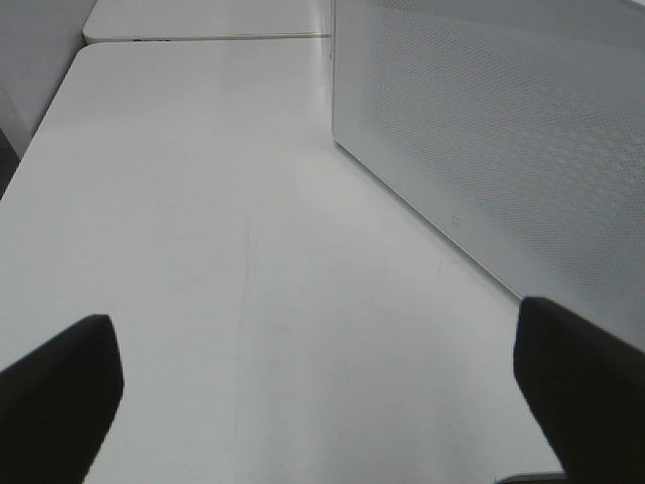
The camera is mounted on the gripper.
The nearer to the camera, of the surface at 634,119 and the surface at 113,209, is the surface at 634,119.
From the lens, the surface at 609,252 is about 30.6 cm away.
Given the surface at 351,48 and the surface at 483,31, the farther one from the lens is the surface at 351,48.
The surface at 318,228 lies at roughly 46.1 cm from the camera.
